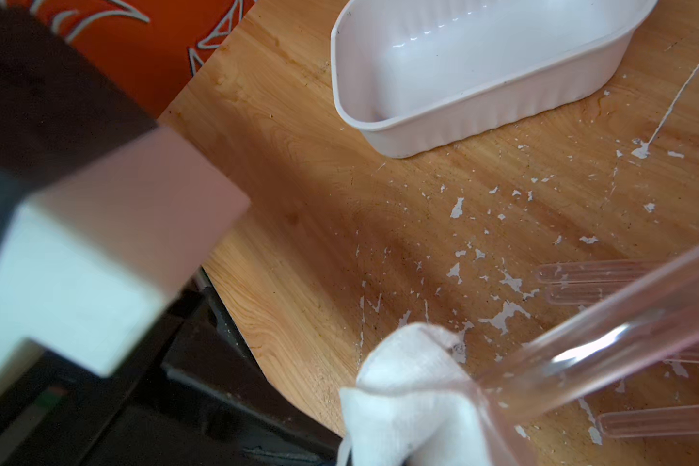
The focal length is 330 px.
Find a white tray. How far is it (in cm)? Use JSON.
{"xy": [455, 57], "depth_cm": 33.6}
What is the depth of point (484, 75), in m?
0.32
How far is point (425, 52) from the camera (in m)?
0.35
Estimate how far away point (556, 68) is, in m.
0.24
